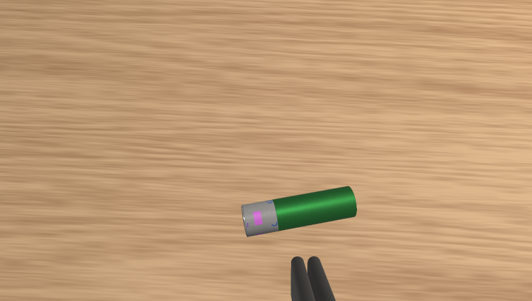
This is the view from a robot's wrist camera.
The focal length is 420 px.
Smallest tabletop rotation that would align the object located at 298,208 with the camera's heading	76 degrees
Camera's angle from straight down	27 degrees
